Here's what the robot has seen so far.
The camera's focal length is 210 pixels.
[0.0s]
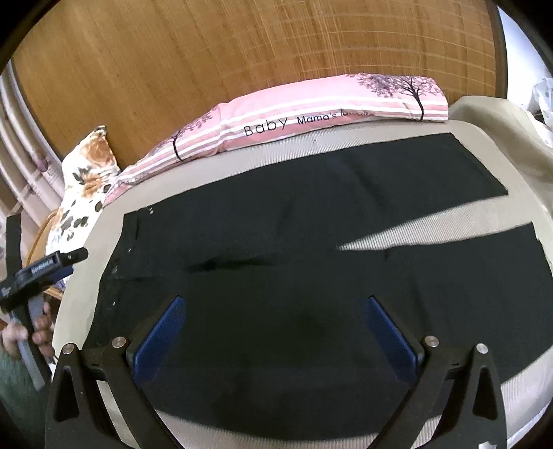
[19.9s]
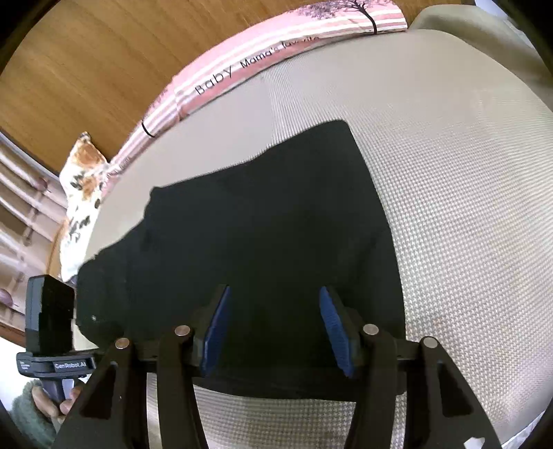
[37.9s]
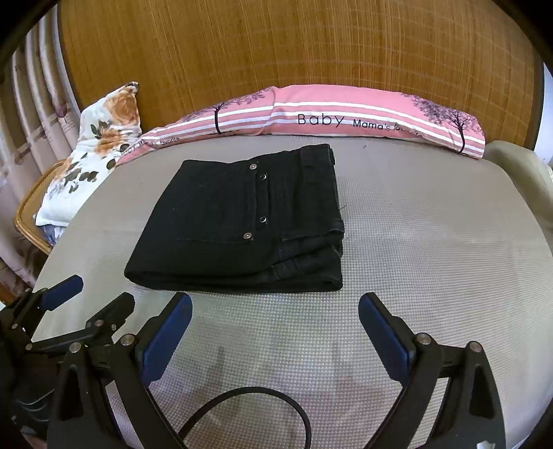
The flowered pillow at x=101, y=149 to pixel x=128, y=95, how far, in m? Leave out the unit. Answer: 0.227
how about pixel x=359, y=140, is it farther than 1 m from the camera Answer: No
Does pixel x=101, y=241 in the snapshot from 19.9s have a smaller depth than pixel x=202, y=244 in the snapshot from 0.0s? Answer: No
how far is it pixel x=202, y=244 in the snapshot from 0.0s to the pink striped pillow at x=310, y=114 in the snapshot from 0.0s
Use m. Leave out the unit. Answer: 0.318
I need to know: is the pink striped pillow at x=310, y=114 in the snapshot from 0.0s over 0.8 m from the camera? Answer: No
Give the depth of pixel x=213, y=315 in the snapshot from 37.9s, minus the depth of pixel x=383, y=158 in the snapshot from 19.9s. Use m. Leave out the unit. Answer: 0.054
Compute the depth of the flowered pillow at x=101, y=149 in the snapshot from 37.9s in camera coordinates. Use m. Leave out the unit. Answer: 0.561
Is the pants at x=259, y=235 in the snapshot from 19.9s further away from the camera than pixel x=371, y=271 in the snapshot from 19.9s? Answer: Yes
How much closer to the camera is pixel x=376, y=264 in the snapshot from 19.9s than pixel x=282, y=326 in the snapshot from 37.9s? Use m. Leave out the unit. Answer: 0.069
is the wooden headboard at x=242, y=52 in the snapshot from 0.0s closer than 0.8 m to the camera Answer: Yes
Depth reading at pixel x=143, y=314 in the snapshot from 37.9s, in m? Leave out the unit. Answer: 0.209
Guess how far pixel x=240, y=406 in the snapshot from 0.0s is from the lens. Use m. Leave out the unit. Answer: 0.159
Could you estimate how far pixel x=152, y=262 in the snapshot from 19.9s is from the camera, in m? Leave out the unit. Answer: 0.222
